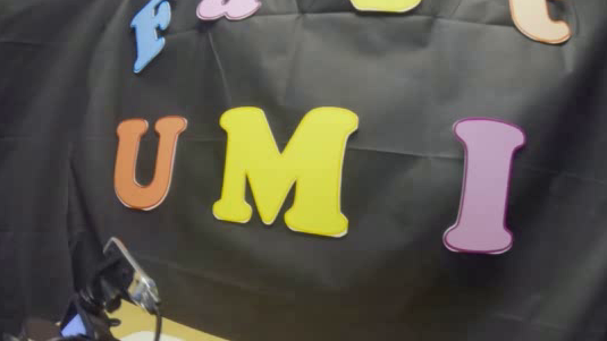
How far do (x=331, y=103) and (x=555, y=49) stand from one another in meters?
0.53

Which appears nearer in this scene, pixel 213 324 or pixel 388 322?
pixel 388 322

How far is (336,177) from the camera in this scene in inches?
30.11

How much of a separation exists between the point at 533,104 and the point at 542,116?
3.2cm

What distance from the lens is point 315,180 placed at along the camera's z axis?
781 millimetres

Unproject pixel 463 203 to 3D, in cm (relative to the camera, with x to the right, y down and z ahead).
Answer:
(30.5, 6.0, 66.5)

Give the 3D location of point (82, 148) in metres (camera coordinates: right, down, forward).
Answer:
(-0.774, -0.135, 1.154)

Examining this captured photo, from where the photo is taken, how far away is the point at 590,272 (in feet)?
1.97

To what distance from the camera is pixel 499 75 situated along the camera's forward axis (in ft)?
2.25

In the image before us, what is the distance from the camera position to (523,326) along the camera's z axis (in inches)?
24.98

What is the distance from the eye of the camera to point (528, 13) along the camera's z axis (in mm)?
689

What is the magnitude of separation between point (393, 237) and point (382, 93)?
0.34m

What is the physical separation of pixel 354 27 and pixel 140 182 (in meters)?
0.74

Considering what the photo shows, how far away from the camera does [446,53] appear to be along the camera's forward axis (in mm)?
730

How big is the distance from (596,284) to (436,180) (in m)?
0.45

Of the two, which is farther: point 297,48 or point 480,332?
point 297,48

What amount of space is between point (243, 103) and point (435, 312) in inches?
27.50

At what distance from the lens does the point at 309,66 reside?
2.719 feet

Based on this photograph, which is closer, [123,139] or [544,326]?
[544,326]

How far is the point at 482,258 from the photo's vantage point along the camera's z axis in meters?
0.66

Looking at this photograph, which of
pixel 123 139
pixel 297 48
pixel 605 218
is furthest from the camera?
pixel 123 139

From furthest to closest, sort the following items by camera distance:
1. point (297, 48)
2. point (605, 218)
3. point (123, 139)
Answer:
point (123, 139) > point (297, 48) > point (605, 218)

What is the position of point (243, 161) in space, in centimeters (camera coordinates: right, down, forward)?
(-13.9, -2.8, 86.6)
